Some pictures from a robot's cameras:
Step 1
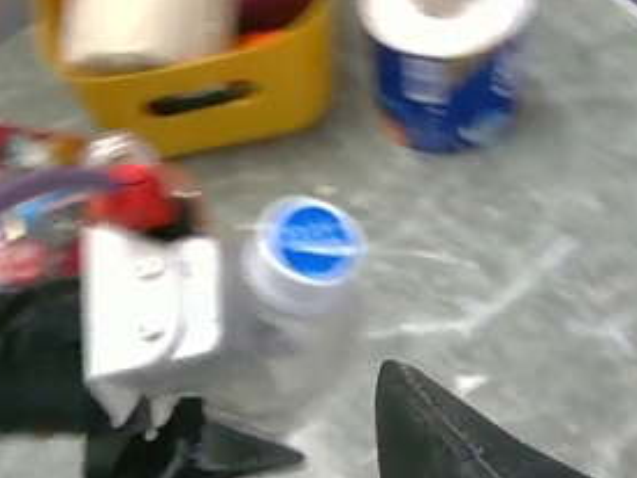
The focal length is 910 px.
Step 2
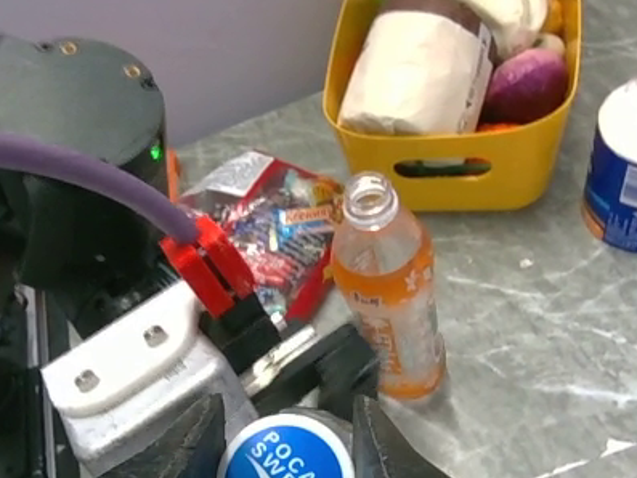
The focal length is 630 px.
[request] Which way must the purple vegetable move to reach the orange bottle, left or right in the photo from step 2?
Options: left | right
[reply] left
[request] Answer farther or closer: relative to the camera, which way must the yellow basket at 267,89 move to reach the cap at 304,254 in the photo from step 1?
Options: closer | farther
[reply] closer
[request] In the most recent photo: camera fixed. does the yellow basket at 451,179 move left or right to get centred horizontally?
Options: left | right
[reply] left
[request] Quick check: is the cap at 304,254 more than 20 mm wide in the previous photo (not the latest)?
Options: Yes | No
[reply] Yes
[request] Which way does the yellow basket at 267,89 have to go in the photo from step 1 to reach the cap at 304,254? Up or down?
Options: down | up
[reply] down
